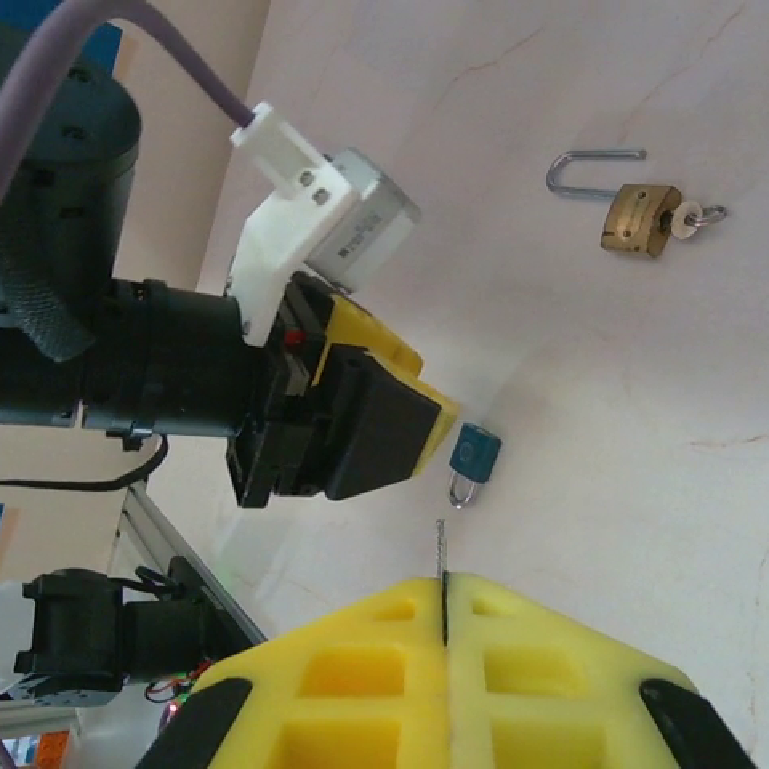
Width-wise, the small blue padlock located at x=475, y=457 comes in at 2.1 cm.
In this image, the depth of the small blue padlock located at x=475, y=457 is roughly 31.5 cm.
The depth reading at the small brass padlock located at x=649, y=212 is 26.2 cm.
